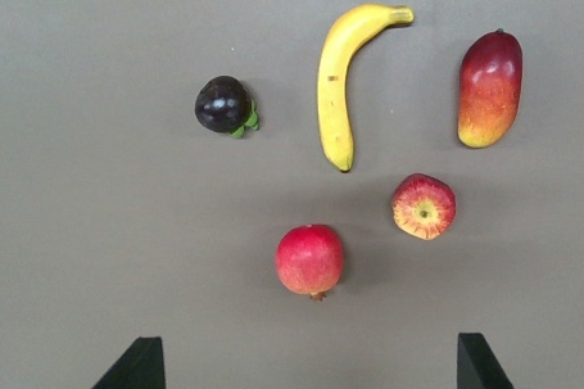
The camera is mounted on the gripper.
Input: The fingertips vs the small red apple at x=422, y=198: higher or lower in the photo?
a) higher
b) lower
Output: b)
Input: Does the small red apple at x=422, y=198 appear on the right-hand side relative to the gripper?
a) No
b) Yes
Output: b)
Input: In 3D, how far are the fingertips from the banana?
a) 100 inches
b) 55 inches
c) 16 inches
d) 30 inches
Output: c)
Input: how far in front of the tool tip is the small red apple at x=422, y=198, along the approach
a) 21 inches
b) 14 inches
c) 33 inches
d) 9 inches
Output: b)
